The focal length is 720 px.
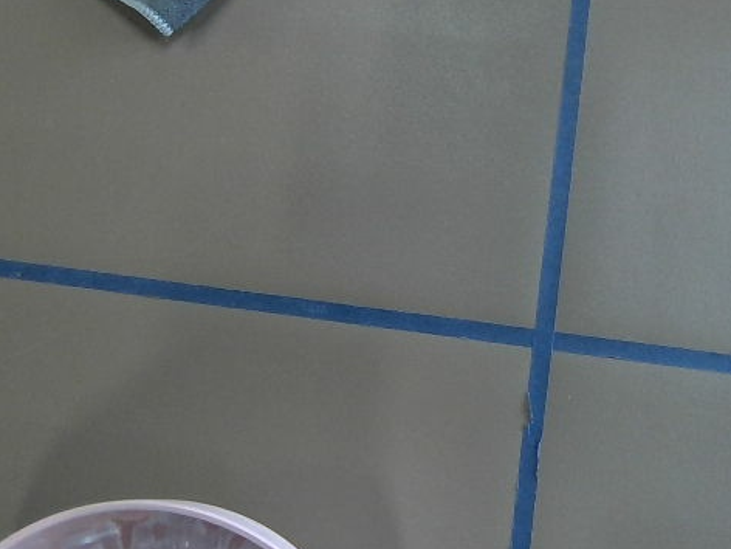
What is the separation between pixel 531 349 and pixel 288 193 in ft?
0.513

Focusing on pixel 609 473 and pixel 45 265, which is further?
pixel 45 265

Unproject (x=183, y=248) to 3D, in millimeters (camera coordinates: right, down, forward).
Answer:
(-100, -14, 396)

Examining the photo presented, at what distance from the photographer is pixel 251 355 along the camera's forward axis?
0.388 m

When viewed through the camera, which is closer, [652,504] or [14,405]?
[652,504]

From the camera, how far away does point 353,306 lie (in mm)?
387

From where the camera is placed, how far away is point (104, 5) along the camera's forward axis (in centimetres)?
41.2

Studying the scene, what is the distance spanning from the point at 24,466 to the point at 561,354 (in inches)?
11.57

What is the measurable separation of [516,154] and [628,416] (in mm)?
150

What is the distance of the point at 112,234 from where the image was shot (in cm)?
39.9

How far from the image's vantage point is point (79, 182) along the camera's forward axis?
0.403 meters

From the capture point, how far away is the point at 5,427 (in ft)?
1.289

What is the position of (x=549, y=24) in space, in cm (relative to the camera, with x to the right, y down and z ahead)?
(10.2, -14.0, 39.5)

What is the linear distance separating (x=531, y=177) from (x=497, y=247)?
0.140 feet

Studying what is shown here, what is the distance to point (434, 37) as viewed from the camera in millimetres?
398

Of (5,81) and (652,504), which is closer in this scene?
(652,504)

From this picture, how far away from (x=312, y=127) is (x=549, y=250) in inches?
5.76

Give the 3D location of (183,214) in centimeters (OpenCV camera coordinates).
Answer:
(-10.1, -3.3, 39.8)

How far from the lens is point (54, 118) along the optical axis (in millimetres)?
408

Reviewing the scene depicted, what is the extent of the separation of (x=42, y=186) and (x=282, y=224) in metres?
0.139

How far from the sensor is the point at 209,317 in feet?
1.285
